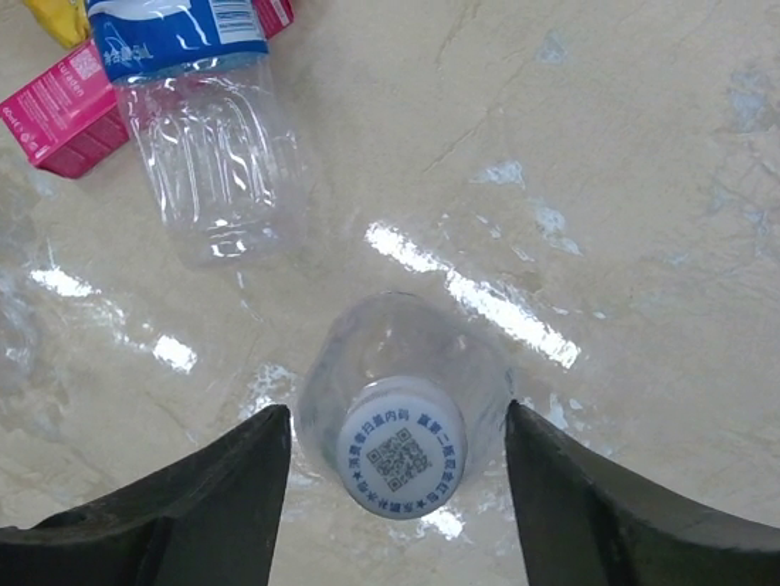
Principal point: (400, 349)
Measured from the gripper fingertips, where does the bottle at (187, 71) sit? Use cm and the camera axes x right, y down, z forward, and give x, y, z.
-9.5, -14.3, 10.1
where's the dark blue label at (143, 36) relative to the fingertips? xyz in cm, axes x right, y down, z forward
-11.0, -15.5, 9.1
